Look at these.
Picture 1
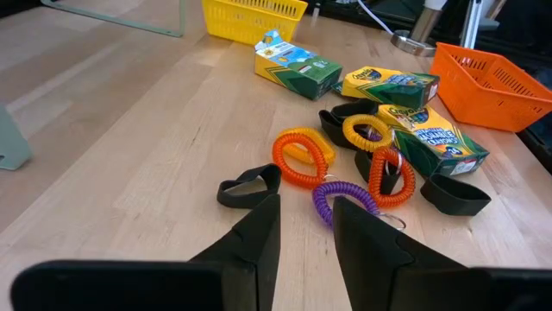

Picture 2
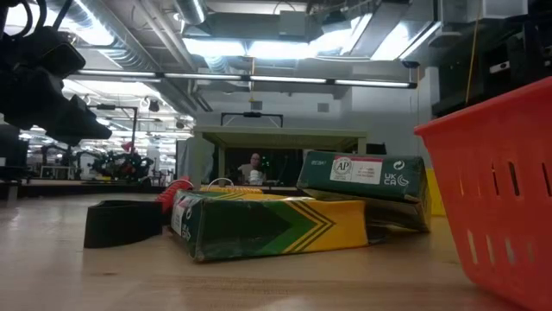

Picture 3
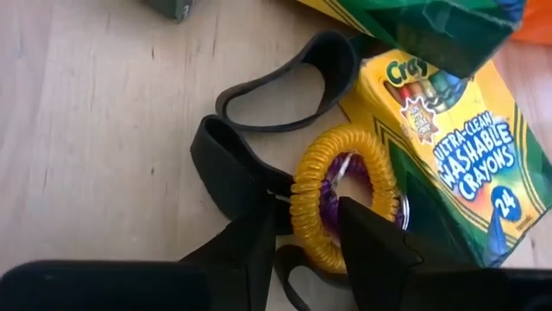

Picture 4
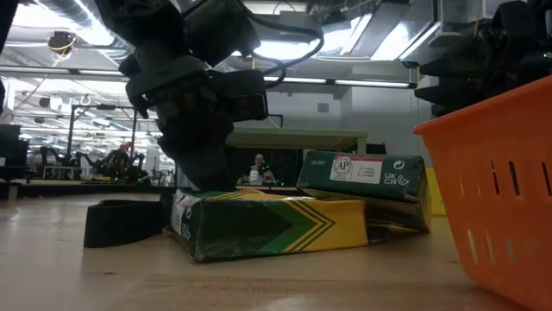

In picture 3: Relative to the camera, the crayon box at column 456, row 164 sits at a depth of 5 in.
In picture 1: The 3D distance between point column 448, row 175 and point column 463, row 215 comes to 2 in.
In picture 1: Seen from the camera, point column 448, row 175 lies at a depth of 13 in.
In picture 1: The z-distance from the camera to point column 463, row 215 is 11 in.
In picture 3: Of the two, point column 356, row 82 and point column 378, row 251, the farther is point column 356, row 82.
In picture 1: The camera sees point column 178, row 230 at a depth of 9 in.
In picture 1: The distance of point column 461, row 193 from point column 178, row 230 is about 11 in.
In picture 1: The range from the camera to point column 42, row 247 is 8 in.
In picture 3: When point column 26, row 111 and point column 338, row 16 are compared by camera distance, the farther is point column 338, row 16.
